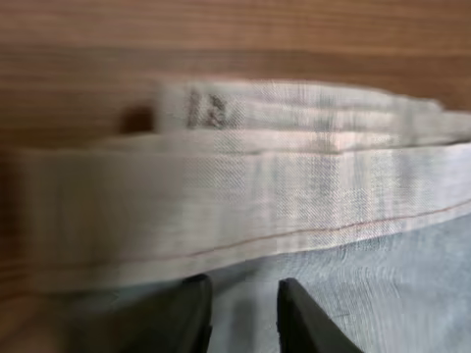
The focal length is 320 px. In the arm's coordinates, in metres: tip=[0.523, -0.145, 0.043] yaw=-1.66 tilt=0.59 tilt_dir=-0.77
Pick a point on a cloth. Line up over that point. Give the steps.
Cloth: pixel (340, 186)
Going straight down, the gripper lands at: (208, 258)
Error right in the picture ≈ 0.064 m
Error up in the picture ≈ 0.030 m
Picture right, in the arm's axes = (cos(yaw), sin(yaw)) = (cos(-1.66), sin(-1.66)) = (-0.089, -0.996)
Picture up, in the arm's axes = (-sin(yaw), cos(yaw)) = (0.996, -0.089)
Move = error right * picture right + error up * picture up = 0.064 * (-0.089, -0.996) + 0.030 * (0.996, -0.089) = (0.024, -0.066) m
Target = tip + move = (0.523, -0.145) + (0.024, -0.066) = (0.547, -0.211) m
Distance to move = sqrt(0.024^2 + (-0.066)^2) = 0.070 m
Lined up before moving (within 0.02 m)? 0.070 >= 0.02, so no
